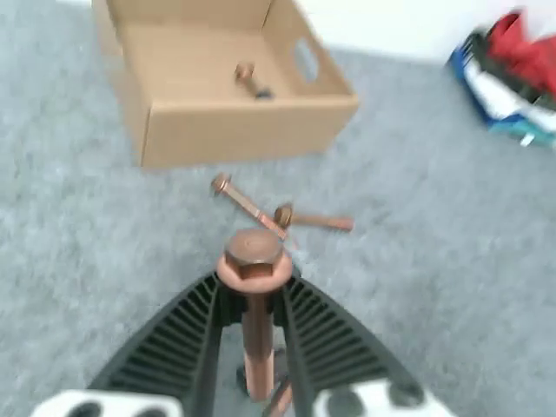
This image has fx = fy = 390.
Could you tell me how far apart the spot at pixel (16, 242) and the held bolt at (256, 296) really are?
That's roughly 0.206m.

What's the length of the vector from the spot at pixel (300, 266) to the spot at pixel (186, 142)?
I get 0.131m.

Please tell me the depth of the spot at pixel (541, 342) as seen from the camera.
Somewhere near 0.376m.

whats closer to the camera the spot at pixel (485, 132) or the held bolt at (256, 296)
It's the held bolt at (256, 296).

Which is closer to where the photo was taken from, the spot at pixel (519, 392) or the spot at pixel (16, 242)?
Should be the spot at pixel (16, 242).

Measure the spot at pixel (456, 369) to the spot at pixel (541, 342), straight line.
It's about 0.121m.

